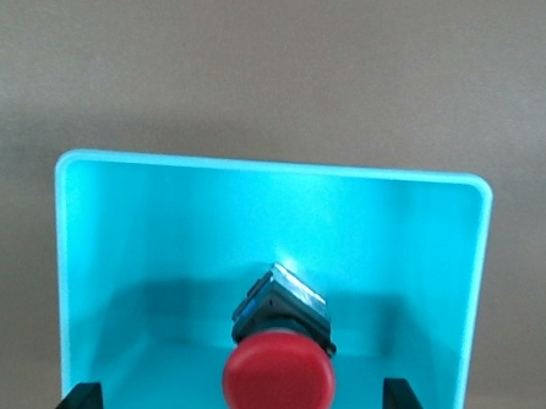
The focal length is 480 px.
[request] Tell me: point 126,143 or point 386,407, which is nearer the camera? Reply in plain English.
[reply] That would be point 386,407.
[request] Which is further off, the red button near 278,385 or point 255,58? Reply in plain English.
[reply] The more distant is point 255,58.
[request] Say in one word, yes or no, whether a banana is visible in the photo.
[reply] No
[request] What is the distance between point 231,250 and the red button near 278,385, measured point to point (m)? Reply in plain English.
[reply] Just about 0.087 meters.
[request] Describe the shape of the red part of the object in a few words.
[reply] Round, like a disc
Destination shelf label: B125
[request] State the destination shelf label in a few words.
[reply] B125
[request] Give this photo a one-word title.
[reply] Button
